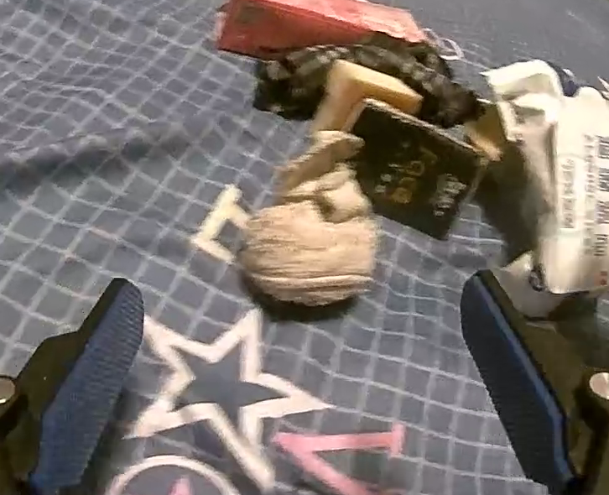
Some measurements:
The Euclidean distance from the beige balled-up sock at (312, 248) to the black box at (417, 177) measures 7.6 centimetres.
Of the pink box at (308, 13) and the black box at (417, 177), the lower depth value goes to the black box.
Comparing how far the beige balled-up sock at (312, 248) and point (497, 91) are from the camera, the farther is point (497, 91).
Relative to the camera, point (198, 10) is deeper than point (85, 367) by 20.3 centimetres.
